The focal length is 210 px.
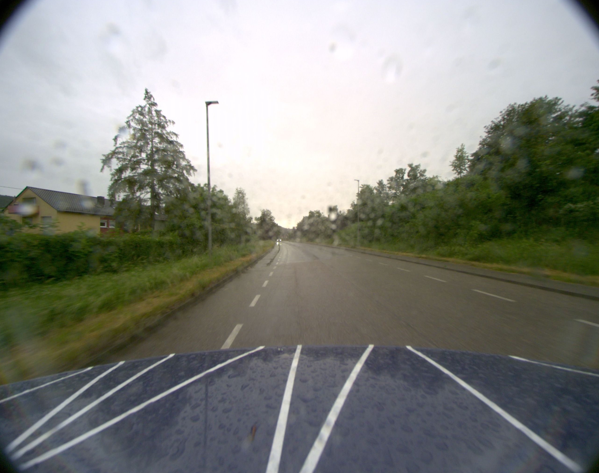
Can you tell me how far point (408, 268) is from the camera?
1001 centimetres

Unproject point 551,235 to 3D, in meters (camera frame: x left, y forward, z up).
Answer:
(-11.50, 9.66, 0.03)

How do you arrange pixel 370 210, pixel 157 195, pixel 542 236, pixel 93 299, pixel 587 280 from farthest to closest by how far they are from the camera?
pixel 370 210 → pixel 157 195 → pixel 542 236 → pixel 587 280 → pixel 93 299

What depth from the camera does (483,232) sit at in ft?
38.5

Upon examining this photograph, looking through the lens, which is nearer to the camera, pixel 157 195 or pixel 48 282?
pixel 48 282

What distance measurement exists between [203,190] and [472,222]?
4296cm

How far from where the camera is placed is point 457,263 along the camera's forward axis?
10196 mm

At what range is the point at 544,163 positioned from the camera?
10.5 meters

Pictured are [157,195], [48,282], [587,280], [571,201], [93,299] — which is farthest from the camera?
[157,195]

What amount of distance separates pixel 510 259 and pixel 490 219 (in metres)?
4.53

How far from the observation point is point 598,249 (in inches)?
310

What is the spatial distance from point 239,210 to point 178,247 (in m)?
22.3

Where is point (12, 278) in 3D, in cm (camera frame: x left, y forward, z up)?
(774, 573, -115)

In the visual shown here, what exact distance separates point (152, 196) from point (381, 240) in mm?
21488

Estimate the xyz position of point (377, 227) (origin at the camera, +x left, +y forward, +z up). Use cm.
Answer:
(-963, 2611, 113)

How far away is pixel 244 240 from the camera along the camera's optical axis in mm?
35572

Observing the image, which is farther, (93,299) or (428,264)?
(428,264)

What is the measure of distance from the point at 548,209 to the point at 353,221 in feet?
129

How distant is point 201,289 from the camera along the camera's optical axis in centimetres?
594

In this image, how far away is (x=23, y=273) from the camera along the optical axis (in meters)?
5.99

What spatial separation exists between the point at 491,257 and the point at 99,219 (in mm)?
43985

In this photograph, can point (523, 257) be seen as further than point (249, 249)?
No

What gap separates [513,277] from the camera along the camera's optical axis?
7.30 m
